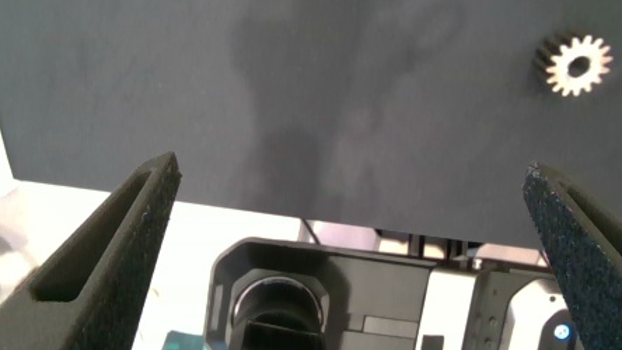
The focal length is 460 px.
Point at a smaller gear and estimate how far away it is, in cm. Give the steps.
Position in the image: (573, 55)
Edge pixels: (575, 35), (575, 95)
Apparent span = 95 − 35 = 60 px
Physical span ≈ 4.2 cm
Depth = focal length × physical span ÷ apparent span = 460 × 4.2 ÷ 60 = 32.2 cm
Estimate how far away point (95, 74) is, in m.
0.34
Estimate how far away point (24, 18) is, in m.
0.32
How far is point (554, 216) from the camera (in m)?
0.11
